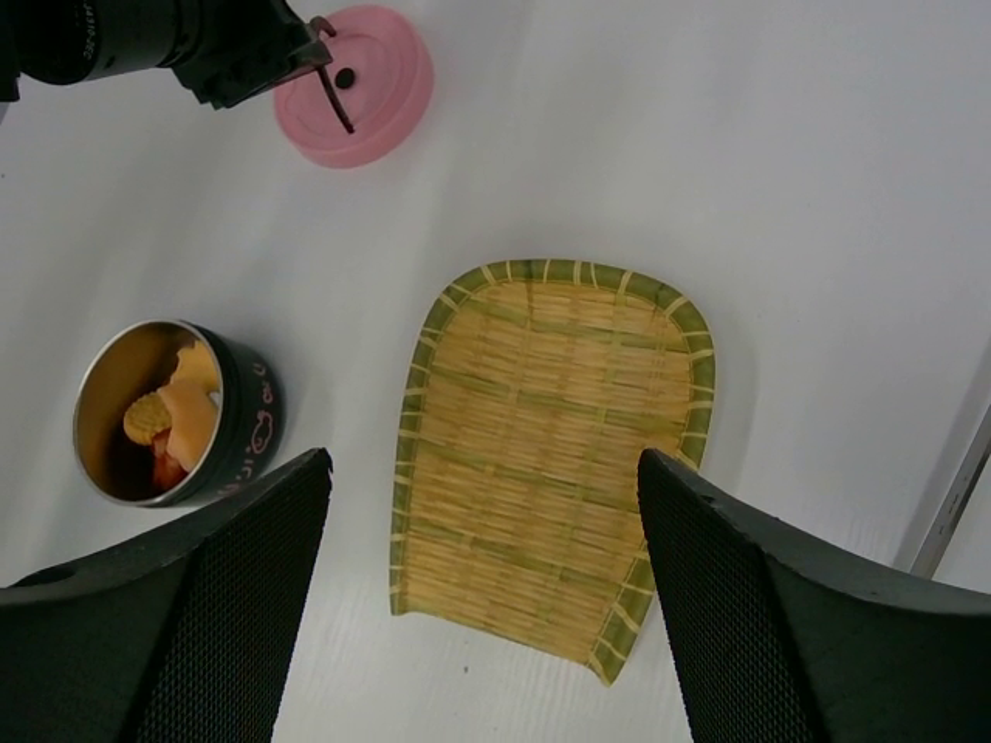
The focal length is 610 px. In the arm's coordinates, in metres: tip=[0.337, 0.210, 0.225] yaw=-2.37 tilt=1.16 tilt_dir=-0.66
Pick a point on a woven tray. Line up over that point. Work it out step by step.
Woven tray: pixel (555, 367)
Going straight down, the gripper lands at: (590, 504)
Gap right in the image ≈ -0.019 m
Gap up in the image ≈ 0.080 m
Image right, in the arm's axes = (cos(yaw), sin(yaw)) = (cos(-2.37), sin(-2.37)) = (-0.717, -0.697)
Image up, in the arm's axes = (-sin(yaw), cos(yaw)) = (0.697, -0.717)
Move = gap right × image right + gap up × image up = -0.019 × (-0.717, -0.697) + 0.080 × (0.697, -0.717) = (0.069, -0.044) m
New position = tip + move = (0.337, 0.210) + (0.069, -0.044) = (0.406, 0.166) m
Distance to move = √(0.069² + (-0.044)²) = 0.082 m
Lined up before moving (within 0.02 m)? 0.082 ≥ 0.02, so no
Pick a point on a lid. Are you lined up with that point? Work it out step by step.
Lid: pixel (380, 73)
Going straight down, the gripper lands at: (590, 504)
Gap right in the image ≈ -0.136 m
Gap up in the image ≈ 0.301 m
Image right, in the arm's axes = (cos(yaw), sin(yaw)) = (cos(-2.37), sin(-2.37)) = (-0.717, -0.697)
Image up, in the arm's axes = (-sin(yaw), cos(yaw)) = (0.697, -0.717)
Move = gap right × image right + gap up × image up = -0.136 × (-0.717, -0.697) + 0.301 × (0.697, -0.717) = (0.307, -0.121) m
New position = tip + move = (0.337, 0.210) + (0.307, -0.121) = (0.644, 0.089) m
Distance to move = √(0.307² + (-0.121)²) = 0.330 m
Lined up (within 0.02 m)? 0.330 ≥ 0.02, so no
